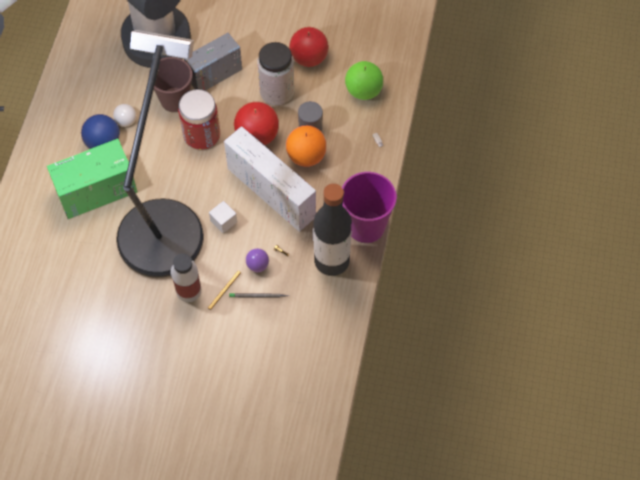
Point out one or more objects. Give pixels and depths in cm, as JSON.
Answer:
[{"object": "box", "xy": [215, 62], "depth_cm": 214.9}, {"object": "ball", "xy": [124, 115], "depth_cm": 213.3}]

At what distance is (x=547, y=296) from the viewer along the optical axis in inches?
110.70

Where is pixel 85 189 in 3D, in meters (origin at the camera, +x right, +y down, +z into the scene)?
(-0.387, -0.083, 2.024)

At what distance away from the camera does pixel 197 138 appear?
210.4 cm

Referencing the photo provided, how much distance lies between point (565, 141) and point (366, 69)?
100.3 cm

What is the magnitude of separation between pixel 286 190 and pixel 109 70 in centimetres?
45.3

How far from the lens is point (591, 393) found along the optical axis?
270.5cm

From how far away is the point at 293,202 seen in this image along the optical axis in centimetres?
199.5

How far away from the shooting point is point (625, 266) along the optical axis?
2.847 metres

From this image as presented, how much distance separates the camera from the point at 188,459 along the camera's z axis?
1.890 m

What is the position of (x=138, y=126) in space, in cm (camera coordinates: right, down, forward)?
(-26.5, -16.6, 179.1)

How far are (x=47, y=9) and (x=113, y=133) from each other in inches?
47.79

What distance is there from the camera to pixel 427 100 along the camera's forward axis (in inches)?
120.32

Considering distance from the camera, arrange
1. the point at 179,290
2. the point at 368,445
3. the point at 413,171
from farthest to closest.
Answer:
the point at 413,171 → the point at 368,445 → the point at 179,290

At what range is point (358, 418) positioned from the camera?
267.8cm

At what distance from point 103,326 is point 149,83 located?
1.407 feet

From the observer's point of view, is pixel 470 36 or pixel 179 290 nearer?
pixel 179 290
